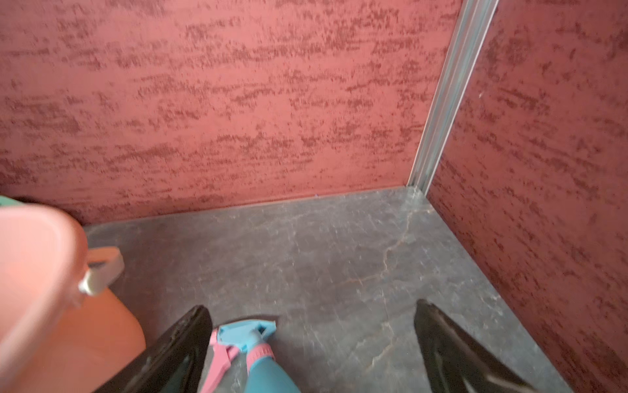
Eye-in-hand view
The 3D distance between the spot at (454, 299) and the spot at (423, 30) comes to 378 mm.
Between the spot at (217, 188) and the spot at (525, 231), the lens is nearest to the spot at (525, 231).
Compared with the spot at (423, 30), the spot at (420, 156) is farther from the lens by 130 mm.
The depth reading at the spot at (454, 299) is 313 mm.
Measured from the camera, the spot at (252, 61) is 331 mm away.
